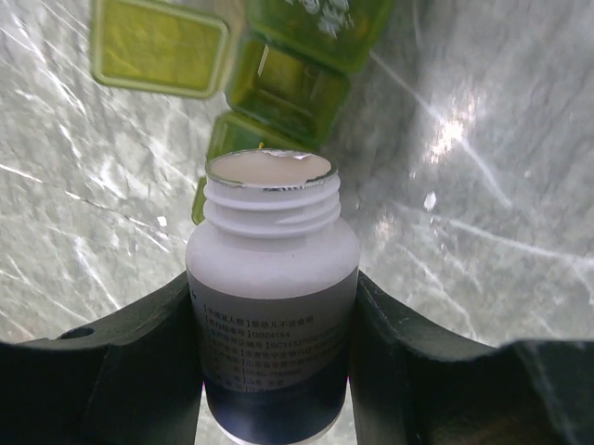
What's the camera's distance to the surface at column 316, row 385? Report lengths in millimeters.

about 102 mm

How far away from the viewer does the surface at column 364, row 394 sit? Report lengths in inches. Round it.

about 4 in

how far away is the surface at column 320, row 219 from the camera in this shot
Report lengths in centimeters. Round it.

about 9 cm

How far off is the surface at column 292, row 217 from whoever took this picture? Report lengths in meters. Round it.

about 0.09 m

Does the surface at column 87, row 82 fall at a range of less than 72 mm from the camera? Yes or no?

no

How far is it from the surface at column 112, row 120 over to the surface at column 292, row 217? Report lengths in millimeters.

about 133 mm

